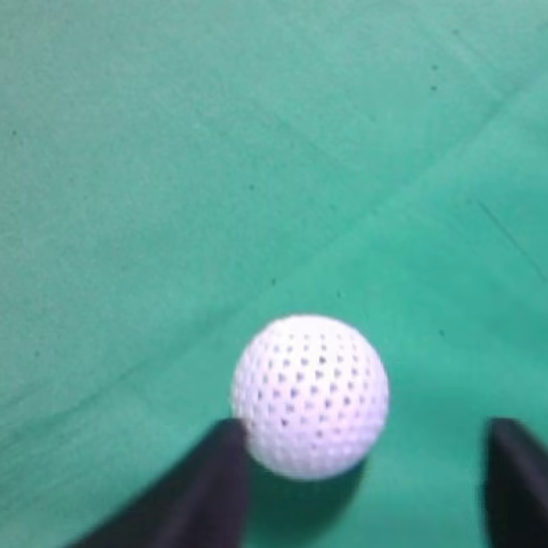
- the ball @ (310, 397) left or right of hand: left
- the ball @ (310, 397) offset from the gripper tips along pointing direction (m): 0.03
